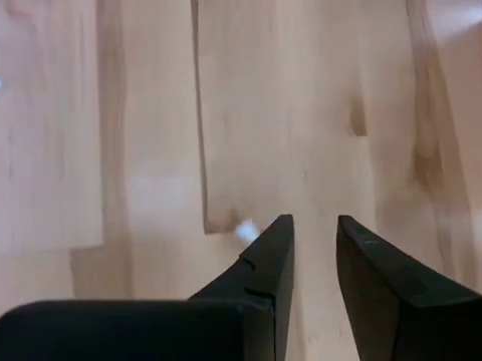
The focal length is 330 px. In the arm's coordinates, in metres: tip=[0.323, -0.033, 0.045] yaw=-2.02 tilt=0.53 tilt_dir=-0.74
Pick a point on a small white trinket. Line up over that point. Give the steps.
Small white trinket: pixel (244, 233)
Spot straight below the gripper: (292, 231)
Offset right in the image ≈ -0.023 m
Offset up in the image ≈ -0.001 m
Image right, in the arm's axes = (cos(yaw), sin(yaw)) = (cos(-2.02), sin(-2.02)) = (-0.434, -0.901)
Image up, in the arm's axes = (-sin(yaw), cos(yaw)) = (0.901, -0.434)
Move = offset right * image right + offset up * image up = -0.023 * (-0.434, -0.901) + (-0.001) * (0.901, -0.434) = (0.009, 0.021) m
Target = tip + move = (0.323, -0.033) + (0.009, 0.021) = (0.332, -0.012) m
Distance to move = sqrt(0.009^2 + 0.021^2) = 0.023 m
Lined up to begin with (within 0.02 m)? 0.023 >= 0.02, so no
